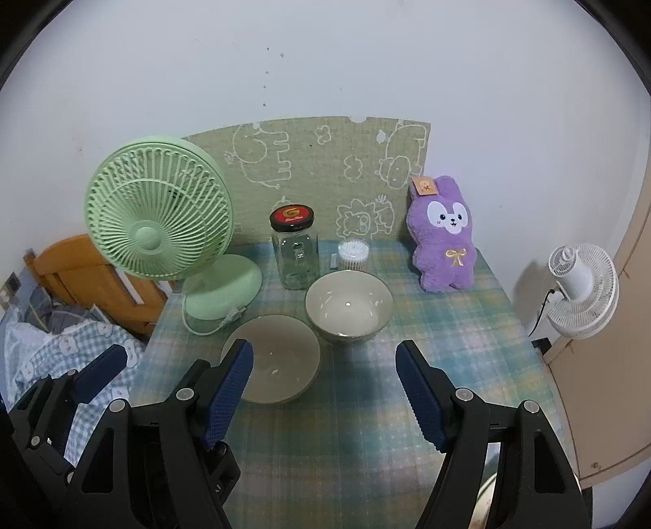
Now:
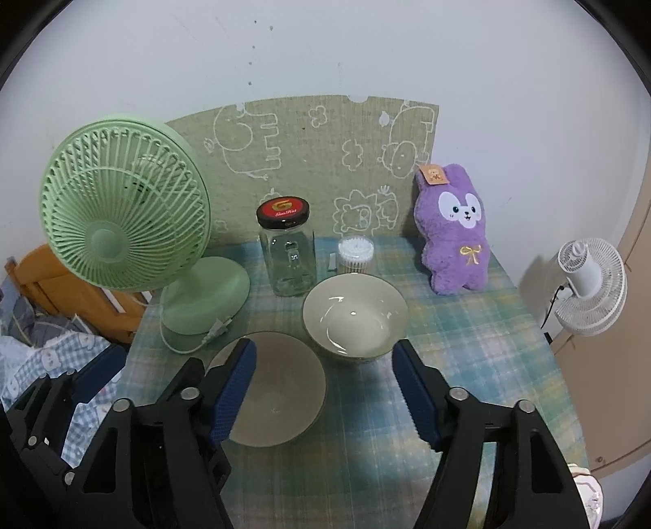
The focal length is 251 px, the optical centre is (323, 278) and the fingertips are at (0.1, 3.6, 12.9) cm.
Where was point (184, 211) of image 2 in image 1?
[213, 216]
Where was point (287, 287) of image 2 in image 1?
[294, 282]
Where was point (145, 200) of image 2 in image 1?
[179, 206]
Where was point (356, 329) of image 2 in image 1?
[350, 316]
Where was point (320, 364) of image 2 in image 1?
[318, 343]
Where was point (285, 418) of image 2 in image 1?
[286, 383]
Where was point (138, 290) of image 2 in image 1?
[168, 279]
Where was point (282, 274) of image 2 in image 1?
[290, 270]
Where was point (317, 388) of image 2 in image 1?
[314, 360]
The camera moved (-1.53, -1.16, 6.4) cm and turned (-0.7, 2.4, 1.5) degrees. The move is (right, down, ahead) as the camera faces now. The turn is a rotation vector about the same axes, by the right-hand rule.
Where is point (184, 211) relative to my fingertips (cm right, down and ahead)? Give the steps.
In image 1: (213, 216)
Lens distortion: too large to triangulate
Estimated depth: about 19.9 cm
Right of the camera: about -12.8 cm
Down from the camera: about -6.2 cm
Offset = (right, down, depth) - fingertips = (-12.8, -6.2, 19.9) - (0.1, 3.6, 12.9) = (-12.9, -9.8, 7.0) cm
Would the fingertips close on that exact spot? no
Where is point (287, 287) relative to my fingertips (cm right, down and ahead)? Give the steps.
In image 1: (294, 282)
Lens distortion: small
Without the rotation = (294, 282) rotated by (0.7, -2.4, -1.5) degrees = (283, 280)
Shift in y = 280 - 287 = -7 px, too small to triangulate
Estimated depth: about 37.0 cm
Right of the camera = (x - centre x) * depth / focal length = (287 - 323) * 37.0 / 251 = -5.3 cm
Down from the camera = (y - centre y) * depth / focal length = (287 - 278) * 37.0 / 251 = 1.3 cm
Offset = (right, down, depth) - fingertips = (-5.3, 1.3, 37.0) - (0.1, 3.6, 12.9) = (-5.4, -2.3, 24.1) cm
Would the fingertips close on that exact spot? no
